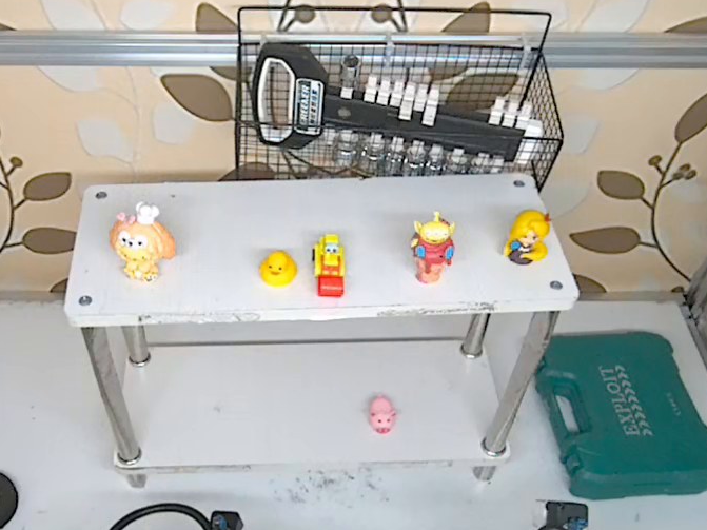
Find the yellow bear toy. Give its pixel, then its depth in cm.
(527, 242), 76.1 cm
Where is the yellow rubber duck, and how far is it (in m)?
(278, 268), 0.739 m
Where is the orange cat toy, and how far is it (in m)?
(140, 244), 0.722 m
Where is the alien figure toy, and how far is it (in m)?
(433, 246), 0.717 m
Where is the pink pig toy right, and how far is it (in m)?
(381, 415), 0.976 m
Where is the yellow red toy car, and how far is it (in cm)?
(329, 253), 75.0 cm
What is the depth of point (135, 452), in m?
0.96
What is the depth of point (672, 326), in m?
1.19
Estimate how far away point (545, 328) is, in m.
0.79
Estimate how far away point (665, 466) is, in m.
0.97
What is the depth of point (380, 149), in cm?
89.3
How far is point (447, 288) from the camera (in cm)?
76.2
